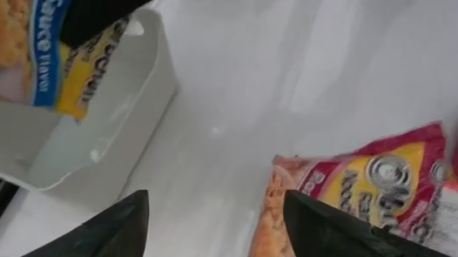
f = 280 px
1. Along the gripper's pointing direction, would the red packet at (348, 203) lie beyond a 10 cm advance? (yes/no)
No
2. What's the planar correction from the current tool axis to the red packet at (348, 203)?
8.2 cm right, 2.7 cm down
